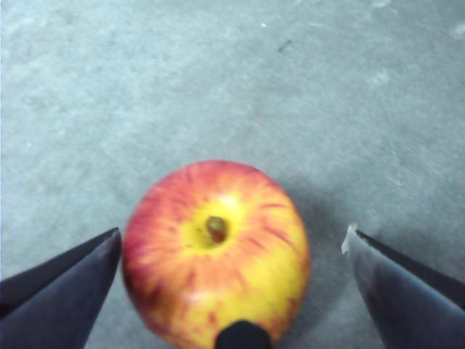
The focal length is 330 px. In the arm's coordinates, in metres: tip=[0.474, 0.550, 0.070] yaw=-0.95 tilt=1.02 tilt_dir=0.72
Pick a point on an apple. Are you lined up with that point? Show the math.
Apple: pixel (218, 251)
Spot straight below the gripper: (237, 236)
Gap right in the picture ≈ -0.002 m
Gap up in the picture ≈ -0.017 m
Picture right, in the arm's axes = (cos(yaw), sin(yaw)) = (cos(-0.95), sin(-0.95)) = (0.582, -0.813)
Picture up, in the arm's axes = (-sin(yaw), cos(yaw)) = (0.813, 0.582)
Move = gap right × picture right + gap up × picture up = -0.002 × (0.582, -0.813) + (-0.017) × (0.813, 0.582) = (-0.015, -0.008) m
Target = tip + move = (0.474, 0.550) + (-0.015, -0.008) = (0.459, 0.542) m
Length of the move = √((-0.015)² + (-0.008)²) = 0.017 m
Lined up (within 0.02 m)? 0.017 < 0.02, so yes
